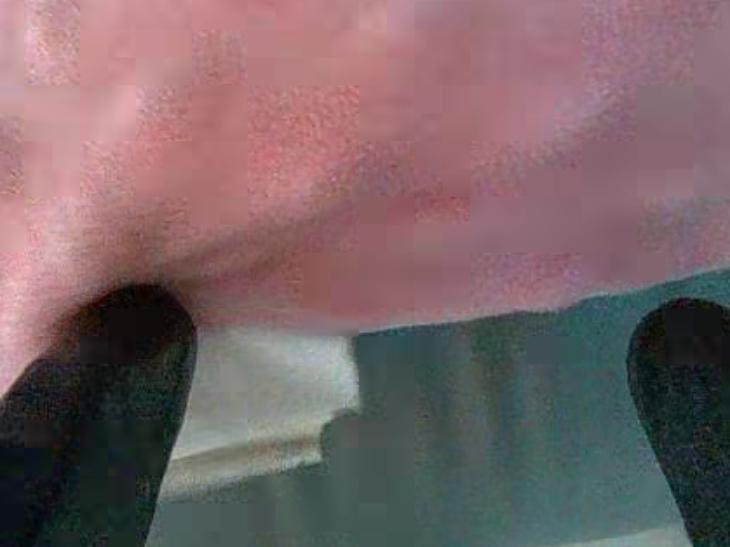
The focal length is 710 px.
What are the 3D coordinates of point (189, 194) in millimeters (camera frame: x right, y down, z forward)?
(-21, -9, 84)

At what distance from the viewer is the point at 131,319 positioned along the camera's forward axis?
82 millimetres

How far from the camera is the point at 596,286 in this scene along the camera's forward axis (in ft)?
0.351

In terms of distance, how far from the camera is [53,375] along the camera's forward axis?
7.4cm

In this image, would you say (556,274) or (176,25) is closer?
(176,25)

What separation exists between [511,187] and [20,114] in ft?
0.199

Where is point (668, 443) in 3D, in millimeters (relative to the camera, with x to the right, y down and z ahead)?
(40, 22, 93)

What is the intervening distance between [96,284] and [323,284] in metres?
0.029

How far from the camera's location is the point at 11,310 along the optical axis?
9.0cm

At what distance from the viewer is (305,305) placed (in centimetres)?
10.1

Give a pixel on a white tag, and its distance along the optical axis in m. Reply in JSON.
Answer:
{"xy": [258, 401], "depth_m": 0.114}

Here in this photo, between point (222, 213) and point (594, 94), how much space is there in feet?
0.149

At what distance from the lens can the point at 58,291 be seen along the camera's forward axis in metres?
0.085

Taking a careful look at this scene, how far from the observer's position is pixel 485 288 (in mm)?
101

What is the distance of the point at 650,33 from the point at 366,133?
33mm

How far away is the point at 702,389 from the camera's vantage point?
0.083 meters

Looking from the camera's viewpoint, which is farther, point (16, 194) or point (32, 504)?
point (16, 194)

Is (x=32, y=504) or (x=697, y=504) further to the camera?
(x=697, y=504)
